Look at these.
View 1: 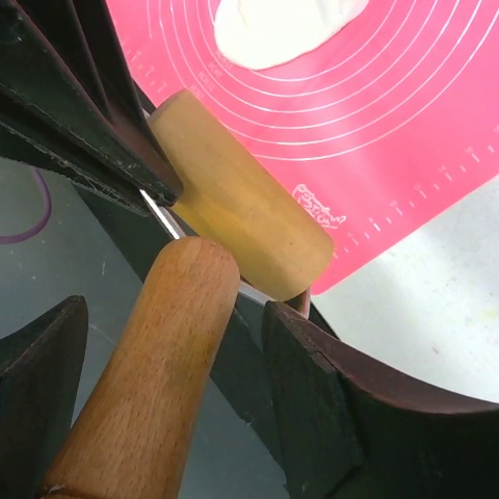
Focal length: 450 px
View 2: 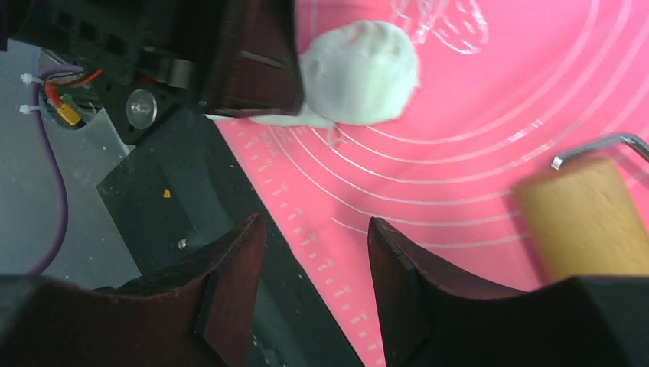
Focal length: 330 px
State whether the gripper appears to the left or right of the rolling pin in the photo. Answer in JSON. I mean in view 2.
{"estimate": "left"}
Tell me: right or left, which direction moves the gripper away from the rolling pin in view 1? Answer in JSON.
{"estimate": "right"}
